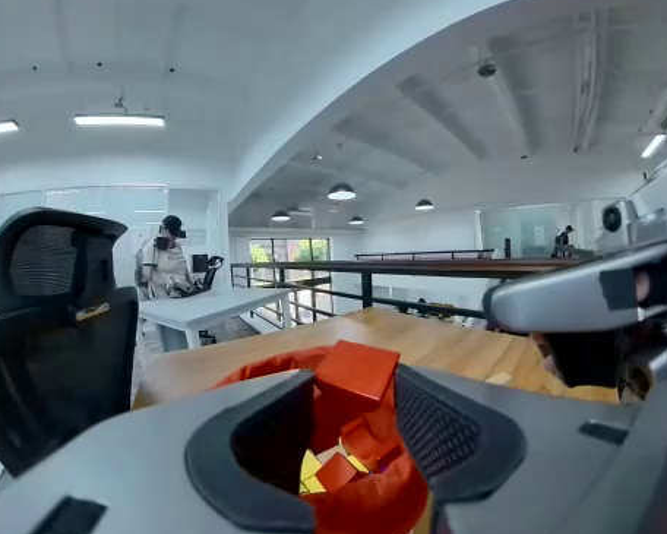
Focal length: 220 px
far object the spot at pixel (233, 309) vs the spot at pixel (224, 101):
The spot at pixel (224, 101).
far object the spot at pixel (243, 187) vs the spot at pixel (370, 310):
The spot at pixel (243, 187).
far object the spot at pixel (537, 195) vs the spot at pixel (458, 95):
The spot at pixel (537, 195).
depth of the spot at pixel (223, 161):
3.55 metres.
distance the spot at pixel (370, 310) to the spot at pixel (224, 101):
3.80 metres.
